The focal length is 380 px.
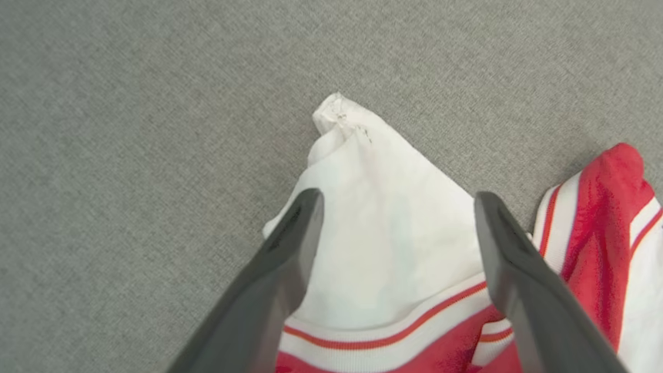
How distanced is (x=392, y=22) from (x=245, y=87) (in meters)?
0.086

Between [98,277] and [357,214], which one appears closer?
[357,214]

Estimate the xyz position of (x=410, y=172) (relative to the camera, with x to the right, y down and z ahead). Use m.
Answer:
(0.036, -0.006, 0.170)

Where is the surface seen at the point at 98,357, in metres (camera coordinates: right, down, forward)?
(-0.116, 0.086, 0.207)

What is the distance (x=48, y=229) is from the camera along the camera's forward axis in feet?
0.680

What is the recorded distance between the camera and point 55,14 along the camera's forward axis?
20.6cm

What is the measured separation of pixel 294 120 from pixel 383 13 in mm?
77

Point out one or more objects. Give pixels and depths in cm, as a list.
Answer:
- white sleeve (386, 253): 16.4 cm

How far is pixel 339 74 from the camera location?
0.653 ft

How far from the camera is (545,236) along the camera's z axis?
0.619ft

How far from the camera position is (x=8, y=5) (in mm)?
208

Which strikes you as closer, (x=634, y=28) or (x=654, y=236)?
(x=654, y=236)

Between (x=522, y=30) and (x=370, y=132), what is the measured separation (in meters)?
0.117

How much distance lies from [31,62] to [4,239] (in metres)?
0.091

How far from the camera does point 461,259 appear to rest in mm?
168

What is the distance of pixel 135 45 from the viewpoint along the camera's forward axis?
203mm

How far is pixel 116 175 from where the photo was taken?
20.3 centimetres

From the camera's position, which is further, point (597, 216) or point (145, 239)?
point (145, 239)
